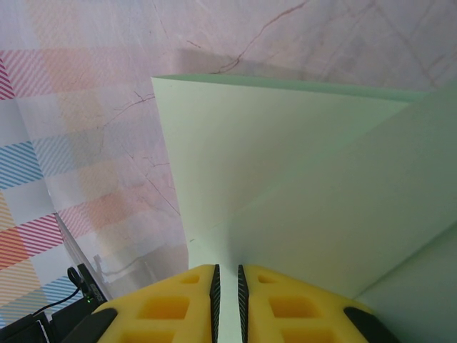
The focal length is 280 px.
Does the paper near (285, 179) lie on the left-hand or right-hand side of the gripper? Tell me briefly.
Hmm, right.
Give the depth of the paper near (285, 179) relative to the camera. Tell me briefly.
7.0cm, roughly.
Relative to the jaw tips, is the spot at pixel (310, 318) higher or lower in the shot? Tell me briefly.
In the shot, the spot at pixel (310, 318) appears lower than the jaw tips.
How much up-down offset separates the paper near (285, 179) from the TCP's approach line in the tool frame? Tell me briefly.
Looks like 4.0cm up.
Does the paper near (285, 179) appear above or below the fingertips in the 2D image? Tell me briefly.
In the 2D image, the paper near (285, 179) is above the fingertips.
